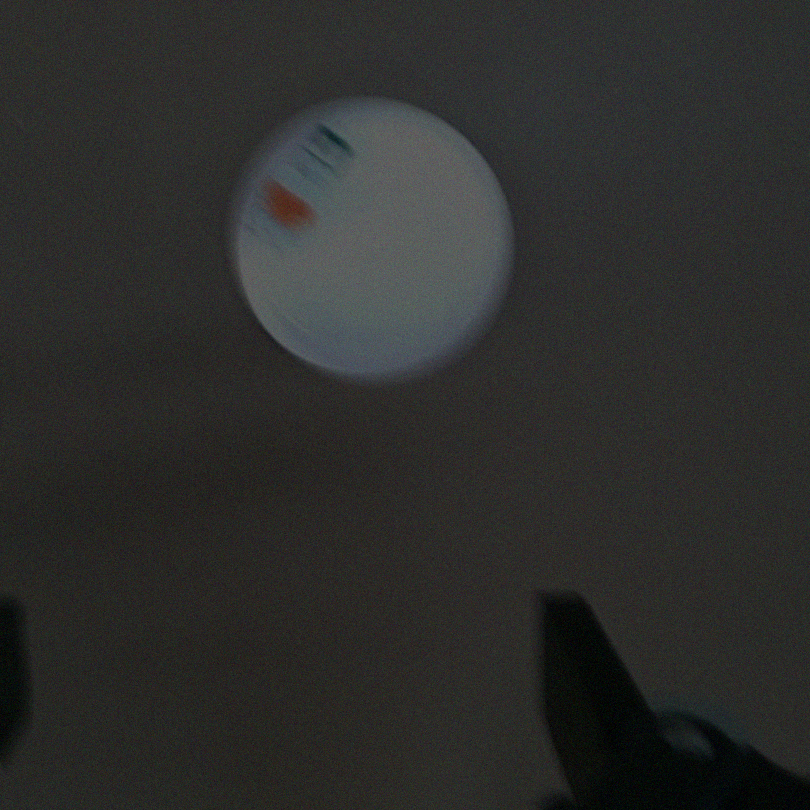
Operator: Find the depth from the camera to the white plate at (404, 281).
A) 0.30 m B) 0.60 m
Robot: B) 0.60 m
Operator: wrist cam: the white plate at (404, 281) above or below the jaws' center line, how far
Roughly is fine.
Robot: Up: 0.02 m.
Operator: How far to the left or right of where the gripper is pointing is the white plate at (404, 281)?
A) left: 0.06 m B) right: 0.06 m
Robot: B) right: 0.06 m
